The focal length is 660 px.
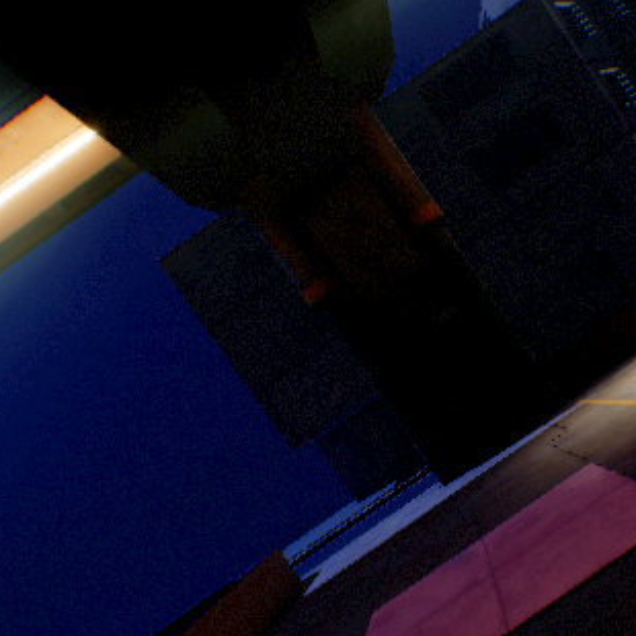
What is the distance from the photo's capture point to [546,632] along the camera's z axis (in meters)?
3.55

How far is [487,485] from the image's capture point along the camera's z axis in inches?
384

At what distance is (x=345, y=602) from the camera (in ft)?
28.1

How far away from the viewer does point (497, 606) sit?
453 cm

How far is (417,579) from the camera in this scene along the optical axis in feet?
23.1

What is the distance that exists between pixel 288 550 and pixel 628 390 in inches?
926

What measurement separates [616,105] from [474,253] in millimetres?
7556

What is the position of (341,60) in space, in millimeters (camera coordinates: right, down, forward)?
(510, -3939, 11339)

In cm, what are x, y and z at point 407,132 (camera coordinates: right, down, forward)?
(347, -654, 2520)

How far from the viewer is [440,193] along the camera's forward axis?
81.0 ft

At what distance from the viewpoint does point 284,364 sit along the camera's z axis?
25.0 m

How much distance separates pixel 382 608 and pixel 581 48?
24.1 metres

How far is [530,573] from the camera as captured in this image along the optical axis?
186 inches

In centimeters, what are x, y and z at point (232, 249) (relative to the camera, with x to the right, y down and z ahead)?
(-284, -226, 2588)

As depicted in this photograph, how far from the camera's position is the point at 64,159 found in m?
11.2
